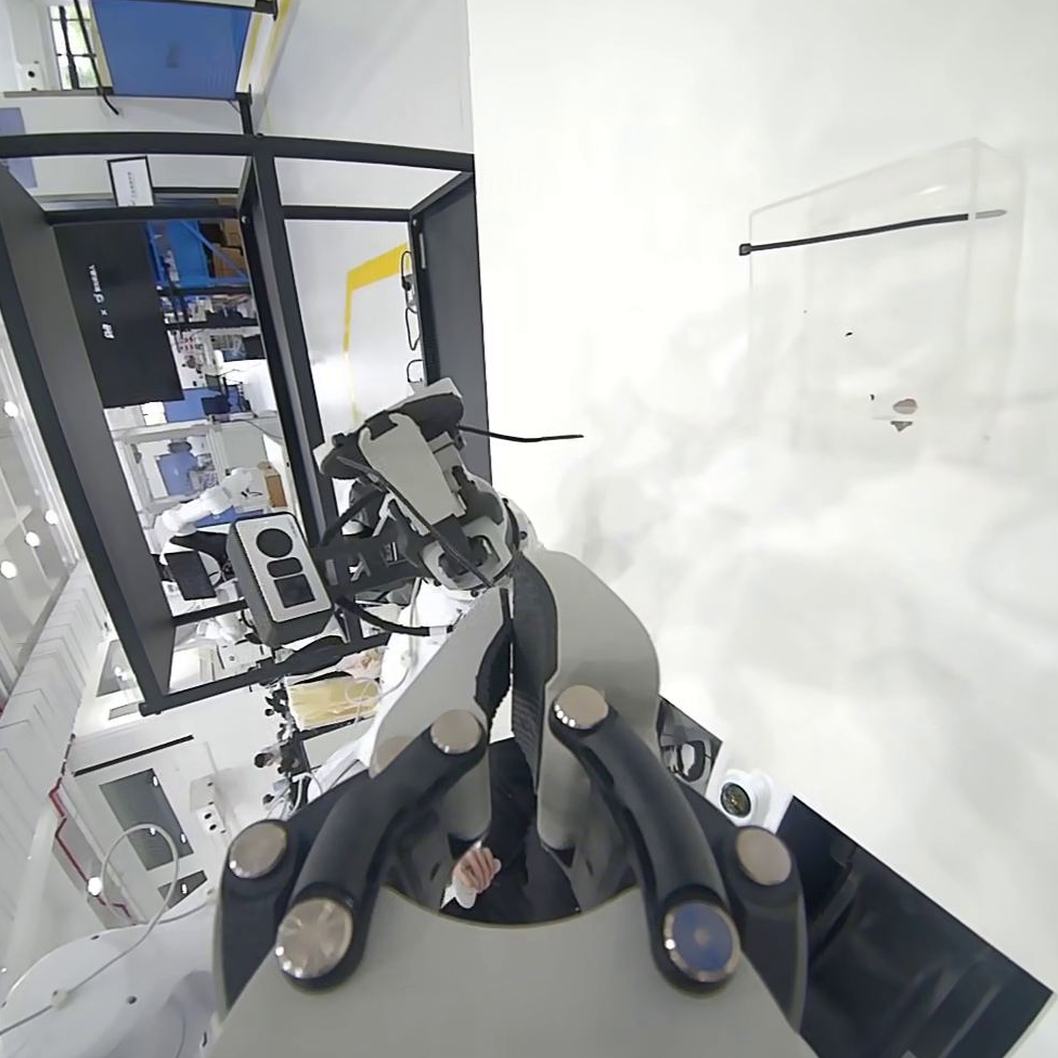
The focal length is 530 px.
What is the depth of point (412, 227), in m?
0.988
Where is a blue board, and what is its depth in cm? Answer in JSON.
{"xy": [160, 48], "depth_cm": 262.5}
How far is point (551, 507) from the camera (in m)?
0.528
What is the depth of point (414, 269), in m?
1.022
